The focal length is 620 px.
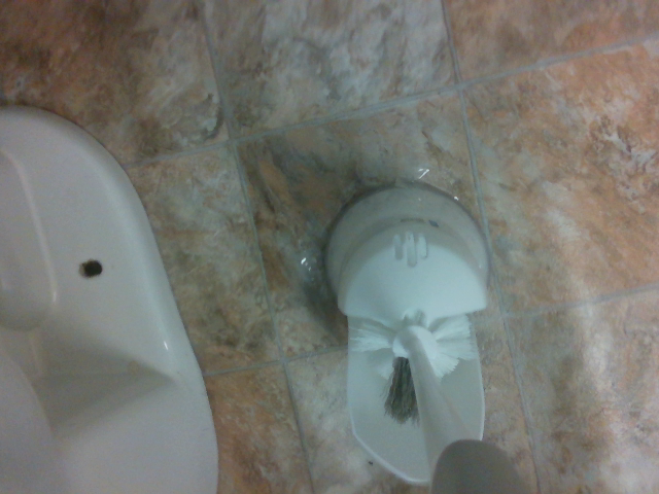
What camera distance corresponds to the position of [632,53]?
1.678 ft

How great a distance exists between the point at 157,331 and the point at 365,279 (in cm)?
25.7

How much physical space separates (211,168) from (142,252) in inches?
3.78

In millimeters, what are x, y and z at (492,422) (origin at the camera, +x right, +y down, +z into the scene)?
(143, 161, 557)

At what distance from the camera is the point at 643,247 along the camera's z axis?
0.53 m

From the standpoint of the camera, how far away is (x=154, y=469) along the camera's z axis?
49.9 cm

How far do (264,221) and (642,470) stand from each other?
1.299 feet

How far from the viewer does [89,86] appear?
0.56 metres

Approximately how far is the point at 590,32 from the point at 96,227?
446mm

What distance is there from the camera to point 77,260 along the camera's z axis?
55.3 centimetres

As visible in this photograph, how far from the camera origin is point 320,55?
0.53 metres

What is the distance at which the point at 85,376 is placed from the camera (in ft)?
1.82

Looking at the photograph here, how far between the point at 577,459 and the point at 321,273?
277mm

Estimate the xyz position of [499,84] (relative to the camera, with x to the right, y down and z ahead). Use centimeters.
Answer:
(14.0, -13.0, 52.2)

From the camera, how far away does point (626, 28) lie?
1.672ft

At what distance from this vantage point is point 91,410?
48.1 centimetres

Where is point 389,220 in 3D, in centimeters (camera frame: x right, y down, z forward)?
(4.2, -1.5, 45.0)

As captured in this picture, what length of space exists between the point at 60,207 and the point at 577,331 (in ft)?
1.51
